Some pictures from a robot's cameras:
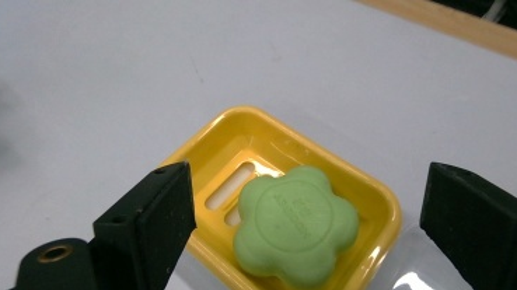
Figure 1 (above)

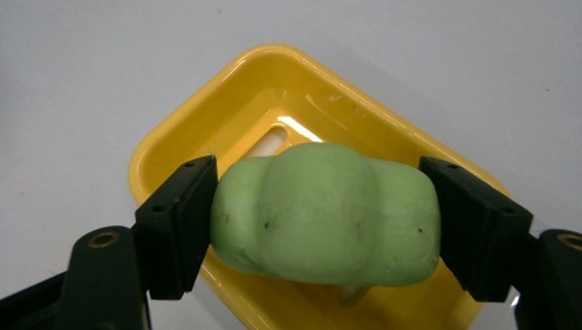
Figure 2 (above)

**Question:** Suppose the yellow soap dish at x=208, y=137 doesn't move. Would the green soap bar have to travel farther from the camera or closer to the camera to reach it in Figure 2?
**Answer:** Farther

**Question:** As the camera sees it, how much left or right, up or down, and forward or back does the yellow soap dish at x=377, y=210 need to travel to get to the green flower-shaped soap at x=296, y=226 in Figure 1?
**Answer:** 4.7 centimetres to the left, then 0.4 centimetres down, then 2.4 centimetres back

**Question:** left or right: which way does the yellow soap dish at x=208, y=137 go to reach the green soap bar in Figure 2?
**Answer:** Right

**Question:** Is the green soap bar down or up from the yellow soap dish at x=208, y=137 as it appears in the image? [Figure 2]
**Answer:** Down

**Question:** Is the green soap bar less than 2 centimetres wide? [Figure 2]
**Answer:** No

